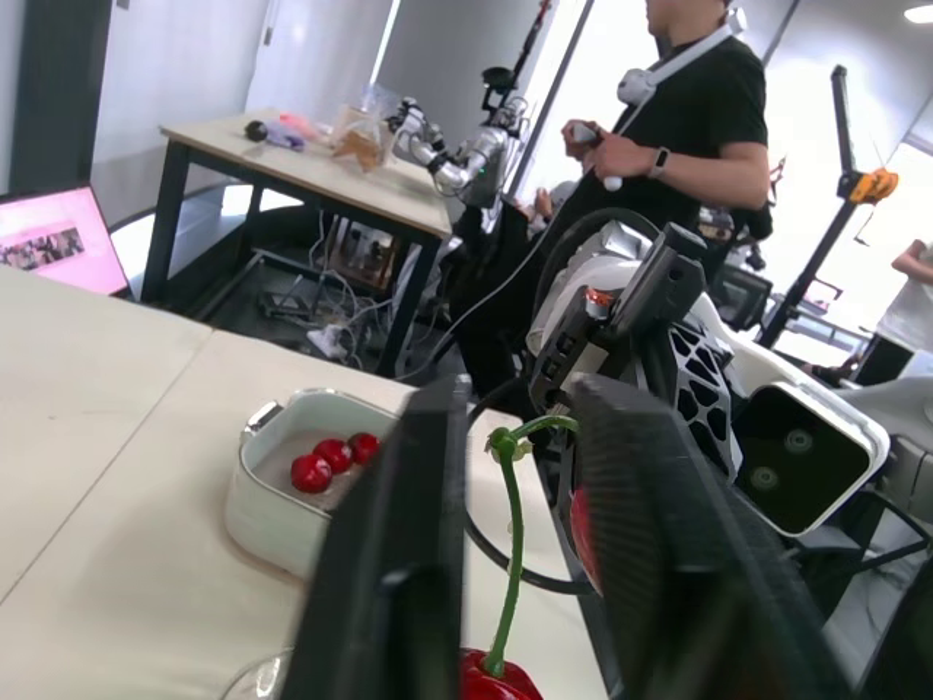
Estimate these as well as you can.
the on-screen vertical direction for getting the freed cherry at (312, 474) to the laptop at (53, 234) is up
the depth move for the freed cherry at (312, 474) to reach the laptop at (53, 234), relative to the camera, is farther
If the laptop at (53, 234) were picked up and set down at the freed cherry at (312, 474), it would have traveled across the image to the right.
